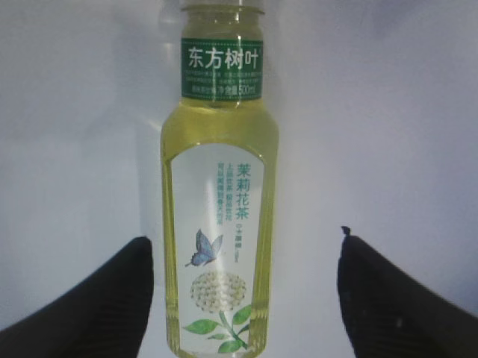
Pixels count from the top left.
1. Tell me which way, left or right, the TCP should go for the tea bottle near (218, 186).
The answer is left.
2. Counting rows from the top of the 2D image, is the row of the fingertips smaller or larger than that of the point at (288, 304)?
The row number is smaller for the fingertips.
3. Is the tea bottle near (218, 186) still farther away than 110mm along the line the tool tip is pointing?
Nope.
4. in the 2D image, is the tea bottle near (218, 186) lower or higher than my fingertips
The tea bottle near (218, 186) is higher in the 2D image.
